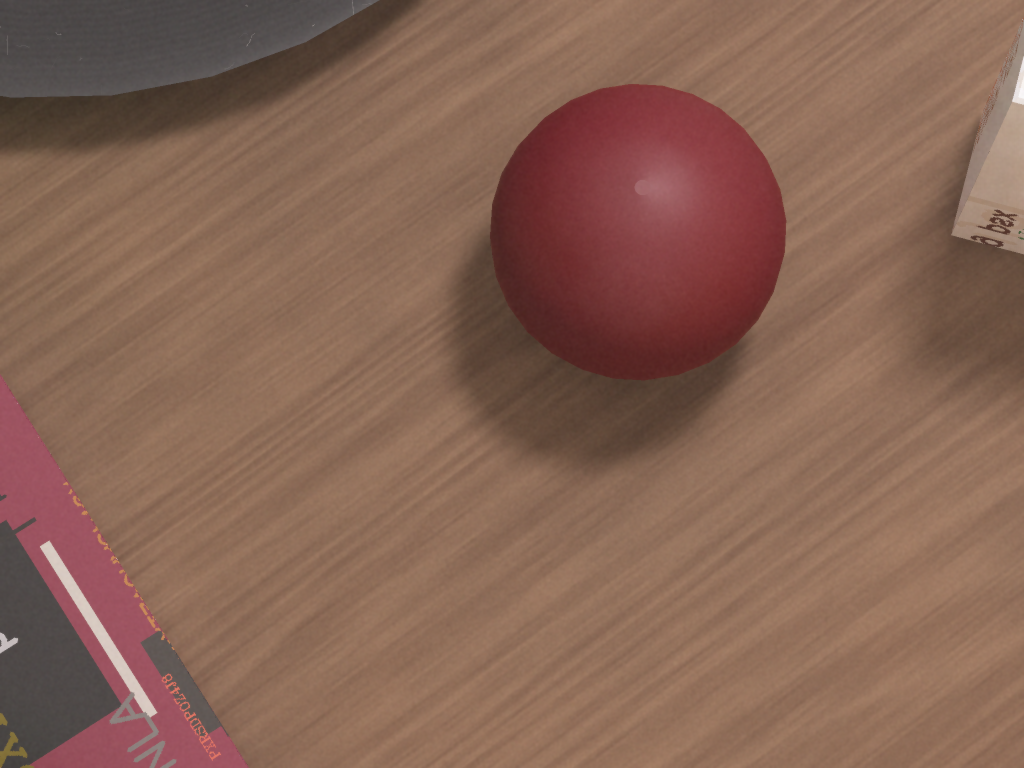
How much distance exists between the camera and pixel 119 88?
1.950ft

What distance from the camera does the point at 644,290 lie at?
551 millimetres

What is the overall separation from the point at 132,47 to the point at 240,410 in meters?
0.076

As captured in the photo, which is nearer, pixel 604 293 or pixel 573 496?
pixel 604 293

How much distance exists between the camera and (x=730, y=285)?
55.7 cm

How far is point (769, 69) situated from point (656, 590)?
11.1cm

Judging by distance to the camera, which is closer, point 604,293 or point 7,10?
point 604,293

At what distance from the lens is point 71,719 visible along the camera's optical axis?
1.863 ft

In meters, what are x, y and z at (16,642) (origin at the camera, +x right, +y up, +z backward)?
(-0.094, -0.049, -0.571)

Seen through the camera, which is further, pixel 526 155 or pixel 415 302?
pixel 415 302

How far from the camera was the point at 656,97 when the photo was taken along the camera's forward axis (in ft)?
1.849

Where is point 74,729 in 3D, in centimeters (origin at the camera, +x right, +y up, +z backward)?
(-8.3, -6.5, -56.7)

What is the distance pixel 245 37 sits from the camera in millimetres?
598

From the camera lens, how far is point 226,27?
1.968ft

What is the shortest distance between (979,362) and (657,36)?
94 mm

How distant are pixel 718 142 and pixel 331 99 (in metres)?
0.095

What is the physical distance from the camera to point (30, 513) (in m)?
0.578

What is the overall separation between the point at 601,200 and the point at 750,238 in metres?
0.030

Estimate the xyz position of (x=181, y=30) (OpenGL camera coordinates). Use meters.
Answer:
(-0.066, 0.071, -0.600)

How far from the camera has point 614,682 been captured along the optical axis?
585 millimetres

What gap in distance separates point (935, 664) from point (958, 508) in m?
0.031
